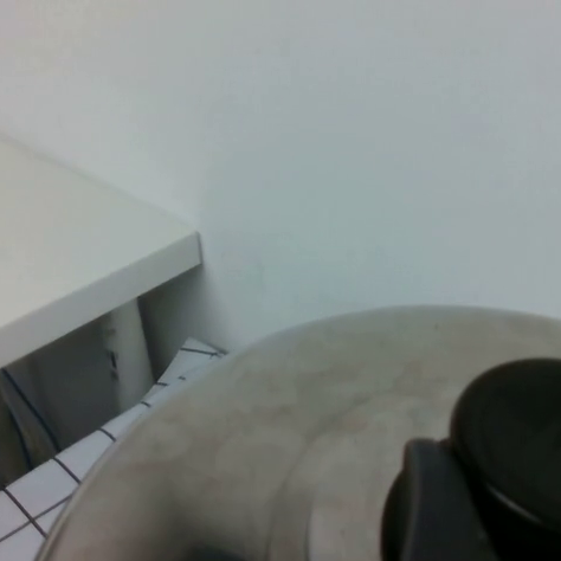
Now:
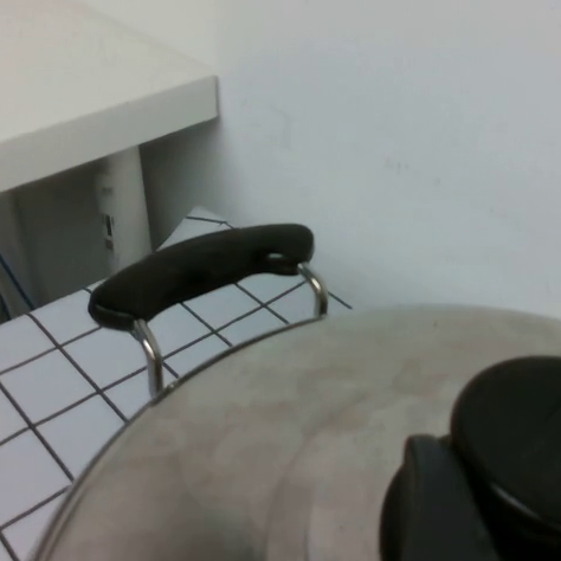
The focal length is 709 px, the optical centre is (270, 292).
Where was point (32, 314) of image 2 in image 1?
[57, 457]
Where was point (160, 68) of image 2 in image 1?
[150, 229]
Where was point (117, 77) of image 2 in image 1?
[115, 242]
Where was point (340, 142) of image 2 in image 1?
[306, 289]
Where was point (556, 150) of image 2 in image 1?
[473, 304]
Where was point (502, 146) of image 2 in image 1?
[432, 298]
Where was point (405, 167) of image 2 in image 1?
[360, 310]
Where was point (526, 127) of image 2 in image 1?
[447, 285]
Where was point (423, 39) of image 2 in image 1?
[360, 218]
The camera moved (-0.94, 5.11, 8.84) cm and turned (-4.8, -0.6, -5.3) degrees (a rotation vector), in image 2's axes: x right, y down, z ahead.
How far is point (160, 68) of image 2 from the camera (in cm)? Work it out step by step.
In image 1: (150, 229)
Lens distortion: small
Without the rotation = (150, 229) rotated by (4.8, 0.6, 5.3) degrees = (165, 158)
Disparity in y = 158 - 68 = 90 px
Pixels from centre = 158 - 292 = -134 px
Depth = (focal length * move down - pixels from centre * move ahead) / disparity = (709 * 5.11 - (-134) * 8.84) / 90 = (3622.99 - (-1184.56)) / 90 = 4807.55 / 90 = 53.4 cm
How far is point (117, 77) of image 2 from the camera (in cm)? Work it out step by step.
In image 1: (115, 242)
Lens distortion: small
Without the rotation = (115, 242) rotated by (4.8, 0.6, 5.3) degrees = (129, 168)
Disparity in y = 168 - 77 = 91 px
Pixels from centre = 168 - 292 = -124 px
Depth = (focal length * move down - pixels from centre * move ahead) / disparity = (709 * 5.11 - (-124) * 8.84) / 91 = (3622.99 - (-1096.16)) / 91 = 4719.15 / 91 = 51.9 cm
